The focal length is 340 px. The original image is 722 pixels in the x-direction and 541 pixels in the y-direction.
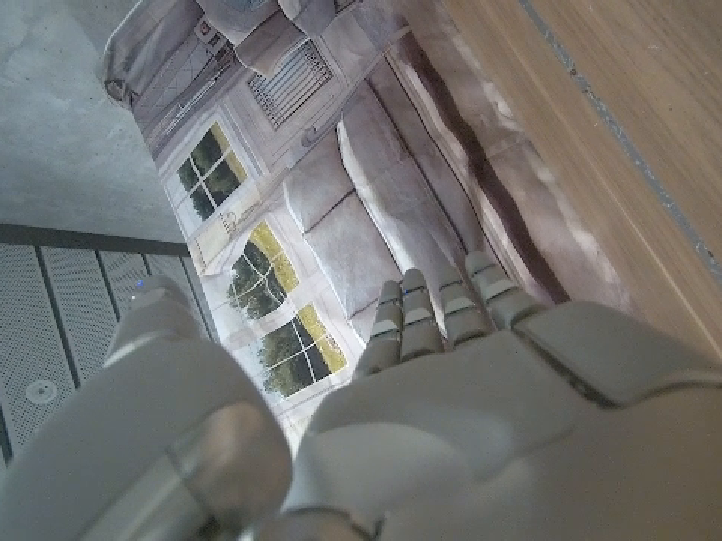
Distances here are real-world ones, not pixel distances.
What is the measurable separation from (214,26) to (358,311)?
0.791m

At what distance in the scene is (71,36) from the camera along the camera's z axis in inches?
37.42

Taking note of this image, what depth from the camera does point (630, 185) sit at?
330 millimetres

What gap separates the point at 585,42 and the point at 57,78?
4.279 feet

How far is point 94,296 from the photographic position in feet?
4.652

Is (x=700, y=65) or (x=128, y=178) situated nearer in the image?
(x=700, y=65)

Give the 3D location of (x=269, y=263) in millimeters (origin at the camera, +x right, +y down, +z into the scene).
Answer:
(-201, -13, 776)

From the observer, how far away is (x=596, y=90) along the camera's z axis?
0.995 ft

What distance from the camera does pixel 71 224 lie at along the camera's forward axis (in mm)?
1470

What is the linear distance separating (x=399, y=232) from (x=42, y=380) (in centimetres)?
129.2

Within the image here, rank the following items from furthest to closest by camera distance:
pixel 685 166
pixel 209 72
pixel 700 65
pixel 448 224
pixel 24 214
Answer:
pixel 24 214 > pixel 209 72 > pixel 448 224 > pixel 685 166 > pixel 700 65

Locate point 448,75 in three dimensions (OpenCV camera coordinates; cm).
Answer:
(16.8, -33.7, 63.1)

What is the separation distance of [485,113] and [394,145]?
0.574 ft

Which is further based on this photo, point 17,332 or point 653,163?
point 17,332

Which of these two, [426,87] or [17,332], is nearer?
[426,87]

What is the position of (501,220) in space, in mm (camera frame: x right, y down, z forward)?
(253, -82, 586)

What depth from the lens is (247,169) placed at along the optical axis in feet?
2.856

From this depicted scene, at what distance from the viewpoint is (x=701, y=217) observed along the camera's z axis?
0.252 meters

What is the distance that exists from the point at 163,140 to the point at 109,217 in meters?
0.742

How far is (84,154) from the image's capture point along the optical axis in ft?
4.054

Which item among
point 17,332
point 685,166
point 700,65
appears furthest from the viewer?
point 17,332

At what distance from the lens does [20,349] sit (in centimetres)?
116.5

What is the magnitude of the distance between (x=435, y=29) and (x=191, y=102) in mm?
672
